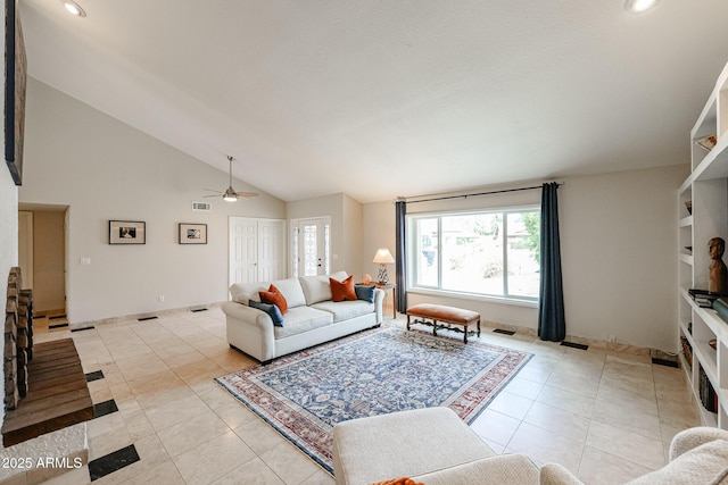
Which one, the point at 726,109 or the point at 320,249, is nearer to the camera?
the point at 726,109

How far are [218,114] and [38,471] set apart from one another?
4018mm

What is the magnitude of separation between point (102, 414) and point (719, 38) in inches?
214

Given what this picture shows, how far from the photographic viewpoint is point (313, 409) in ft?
8.43

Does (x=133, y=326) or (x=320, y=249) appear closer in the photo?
(x=133, y=326)

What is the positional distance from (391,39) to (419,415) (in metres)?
2.76

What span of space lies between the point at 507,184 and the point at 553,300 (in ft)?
5.97

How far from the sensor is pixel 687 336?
9.27 feet

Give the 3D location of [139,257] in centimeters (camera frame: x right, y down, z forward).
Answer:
(-415, 27, 557)

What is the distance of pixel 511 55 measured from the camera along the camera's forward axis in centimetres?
244

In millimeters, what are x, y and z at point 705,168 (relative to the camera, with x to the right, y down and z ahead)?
(2407, -521, 2123)

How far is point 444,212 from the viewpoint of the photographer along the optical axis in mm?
5441

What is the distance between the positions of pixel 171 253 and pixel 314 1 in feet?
17.8

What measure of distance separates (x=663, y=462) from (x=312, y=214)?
20.9 ft

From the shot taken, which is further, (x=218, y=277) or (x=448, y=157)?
(x=218, y=277)

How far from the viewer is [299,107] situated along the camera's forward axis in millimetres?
3650

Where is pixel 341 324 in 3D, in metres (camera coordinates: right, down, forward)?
(-0.32, 1.17, 4.29)

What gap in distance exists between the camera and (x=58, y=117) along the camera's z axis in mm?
4770

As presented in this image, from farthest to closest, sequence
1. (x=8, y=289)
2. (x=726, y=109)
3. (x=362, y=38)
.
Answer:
(x=362, y=38) → (x=726, y=109) → (x=8, y=289)

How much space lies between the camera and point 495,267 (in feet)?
16.5

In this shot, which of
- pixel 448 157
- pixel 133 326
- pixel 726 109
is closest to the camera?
pixel 726 109

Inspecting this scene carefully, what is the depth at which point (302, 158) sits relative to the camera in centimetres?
505

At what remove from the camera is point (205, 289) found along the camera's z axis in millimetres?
6414
